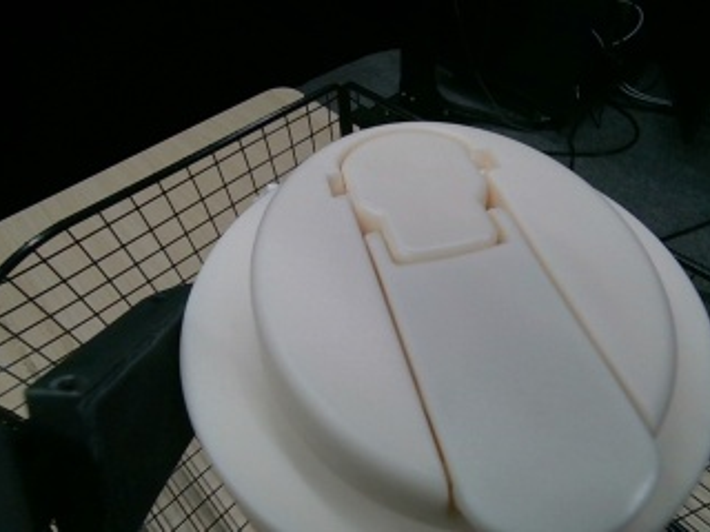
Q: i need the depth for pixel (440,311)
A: About 6.4 centimeters.
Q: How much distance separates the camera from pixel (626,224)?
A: About 7.5 centimeters.
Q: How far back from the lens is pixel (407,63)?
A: About 149.8 centimeters.
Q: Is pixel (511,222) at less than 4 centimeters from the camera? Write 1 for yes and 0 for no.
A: 0
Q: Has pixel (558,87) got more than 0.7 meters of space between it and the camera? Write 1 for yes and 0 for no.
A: 1
